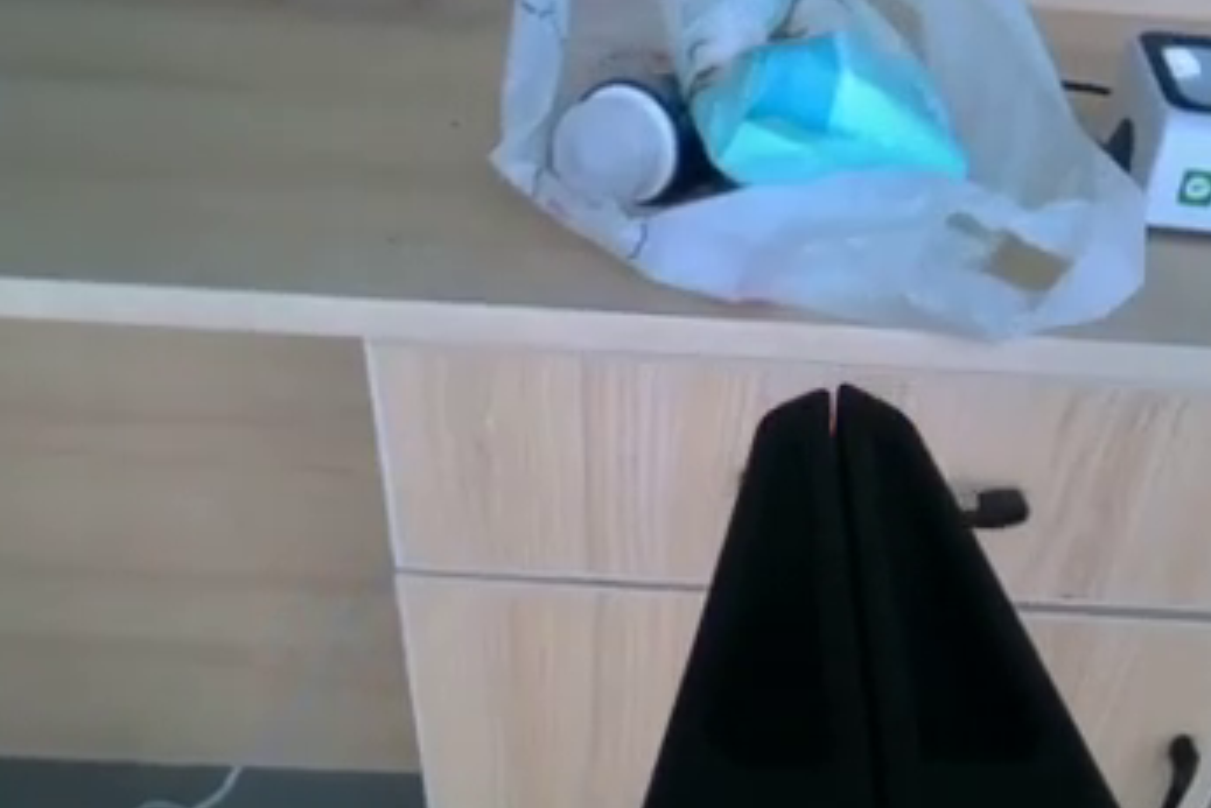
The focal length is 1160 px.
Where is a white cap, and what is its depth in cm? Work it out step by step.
Position in the image: (617, 141)
Edges: (551, 145), (677, 145)
Size in pixels = 677 − 551 = 126 px
Real size ≈ 5.6 cm
Distance from the camera = focal length × real size / size in pixels = 1160 × 5.6 / 126 = 51.6 cm
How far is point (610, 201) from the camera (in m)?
0.503
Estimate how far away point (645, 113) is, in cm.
51.1
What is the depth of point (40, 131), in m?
0.565
